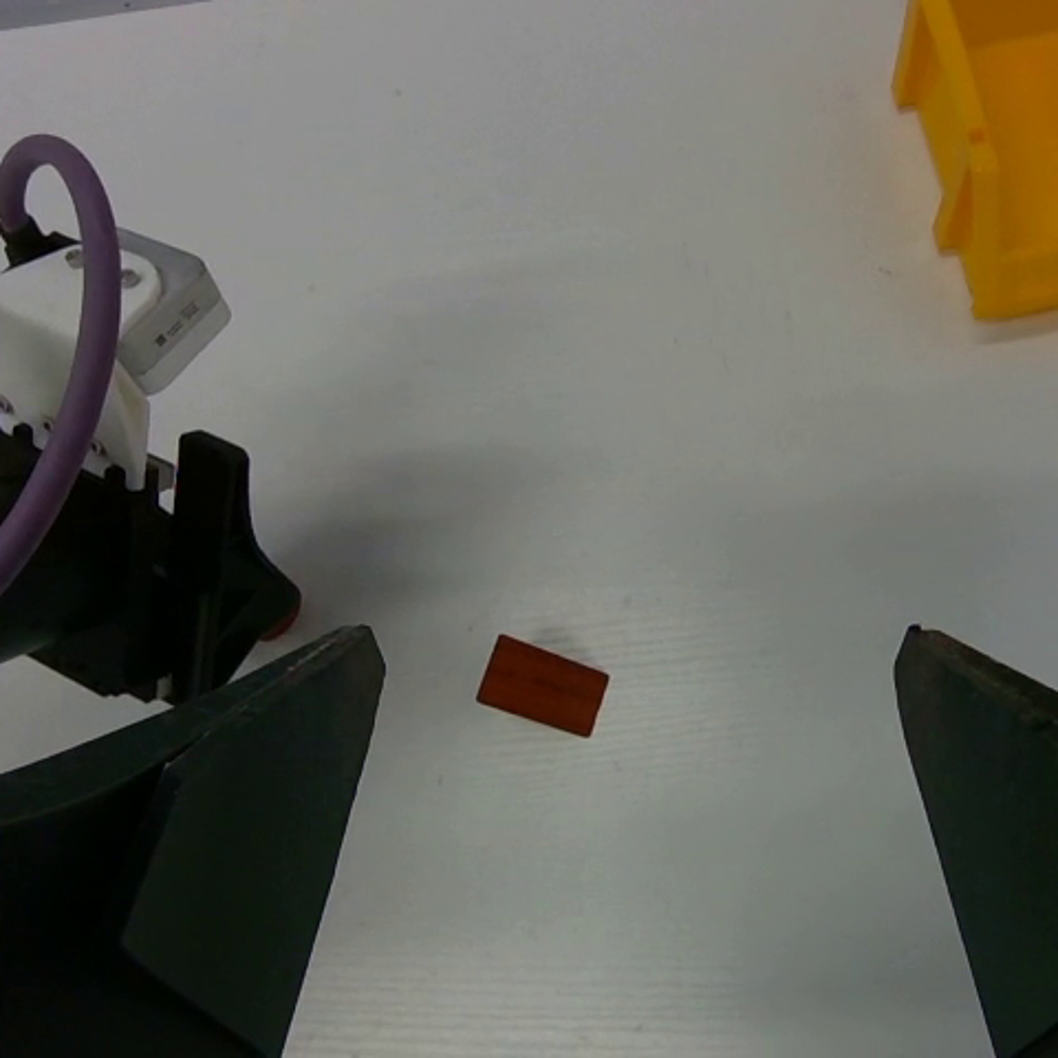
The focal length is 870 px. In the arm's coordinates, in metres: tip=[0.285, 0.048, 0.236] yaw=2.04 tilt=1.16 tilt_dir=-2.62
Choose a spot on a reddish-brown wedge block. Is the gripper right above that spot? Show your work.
Reddish-brown wedge block: at (538, 684)
Going straight down, the gripper lands at: (706, 734)
Offset right in the image: about -0.069 m
Offset up in the image: about 0.019 m
Image right, in the arm's axes = (cos(yaw), sin(yaw)) = (cos(2.04), sin(2.04)) = (-0.452, 0.892)
Image up, in the arm's axes = (-sin(yaw), cos(yaw)) = (-0.892, -0.452)
Move = offset right * image right + offset up * image up = -0.069 * (-0.452, 0.892) + 0.019 * (-0.892, -0.452) = (0.014, -0.070) m
Target = tip + move = (0.285, 0.048) + (0.014, -0.070) = (0.299, -0.022) m
Distance to move = sqrt(0.014^2 + (-0.070)^2) = 0.071 m
Lined up (within 0.02 m)? 0.071 >= 0.02, so no
